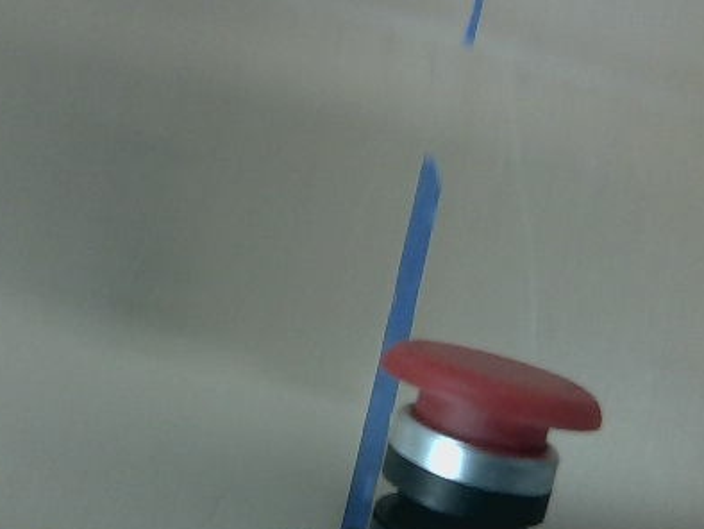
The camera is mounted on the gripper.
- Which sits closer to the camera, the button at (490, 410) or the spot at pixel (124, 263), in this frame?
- The button at (490, 410).
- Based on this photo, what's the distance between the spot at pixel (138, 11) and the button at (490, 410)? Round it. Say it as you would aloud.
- Twenty-seven centimetres.
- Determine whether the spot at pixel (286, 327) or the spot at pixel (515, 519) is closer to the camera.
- The spot at pixel (515, 519).
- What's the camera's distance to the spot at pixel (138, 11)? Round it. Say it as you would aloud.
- Thirty-five centimetres.
